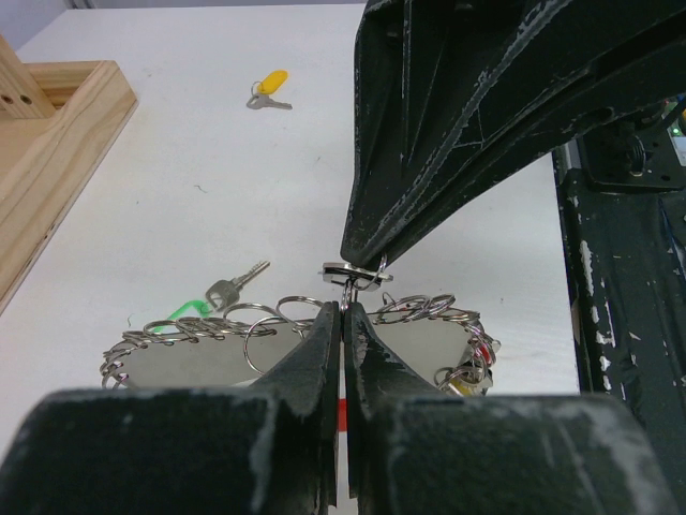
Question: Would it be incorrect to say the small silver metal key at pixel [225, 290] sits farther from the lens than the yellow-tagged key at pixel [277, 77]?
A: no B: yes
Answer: B

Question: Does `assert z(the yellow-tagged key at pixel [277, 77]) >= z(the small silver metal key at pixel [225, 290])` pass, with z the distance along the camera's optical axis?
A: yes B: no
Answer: A

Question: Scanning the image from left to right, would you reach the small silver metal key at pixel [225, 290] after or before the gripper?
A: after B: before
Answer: B

